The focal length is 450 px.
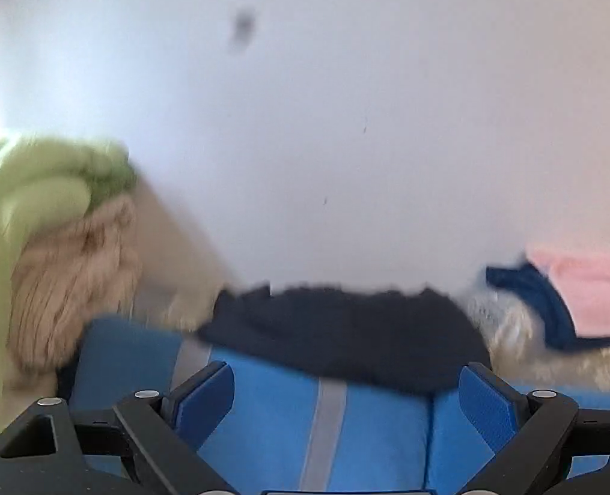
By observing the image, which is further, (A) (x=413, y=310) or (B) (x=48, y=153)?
(A) (x=413, y=310)

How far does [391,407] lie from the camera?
0.590m

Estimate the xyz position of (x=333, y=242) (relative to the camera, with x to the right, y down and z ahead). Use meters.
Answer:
(0.054, -0.009, 0.843)

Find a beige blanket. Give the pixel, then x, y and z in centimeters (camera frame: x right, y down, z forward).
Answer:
(76, 282), at (-31.4, 4.4, 54.9)

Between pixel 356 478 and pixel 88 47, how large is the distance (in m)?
0.964

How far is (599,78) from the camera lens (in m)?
0.741

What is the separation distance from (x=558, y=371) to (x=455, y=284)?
0.879ft

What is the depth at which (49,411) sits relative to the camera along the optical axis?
83 mm

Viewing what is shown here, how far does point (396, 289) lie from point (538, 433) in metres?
0.784

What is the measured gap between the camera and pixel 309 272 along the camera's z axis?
85.3 centimetres

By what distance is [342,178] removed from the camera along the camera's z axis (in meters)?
0.826

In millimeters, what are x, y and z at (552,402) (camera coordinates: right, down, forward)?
(55, 35, 84)

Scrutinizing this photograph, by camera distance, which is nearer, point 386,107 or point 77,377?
point 77,377

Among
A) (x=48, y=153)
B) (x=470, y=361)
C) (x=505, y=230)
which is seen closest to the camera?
(x=48, y=153)

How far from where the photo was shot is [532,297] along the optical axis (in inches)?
27.13

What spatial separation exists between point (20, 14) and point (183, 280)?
78.4cm

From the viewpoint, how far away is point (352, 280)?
84.8 cm

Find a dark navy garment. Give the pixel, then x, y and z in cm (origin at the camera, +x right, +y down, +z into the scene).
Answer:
(352, 336), at (6.8, 12.9, 63.0)

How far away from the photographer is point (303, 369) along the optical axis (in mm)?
589
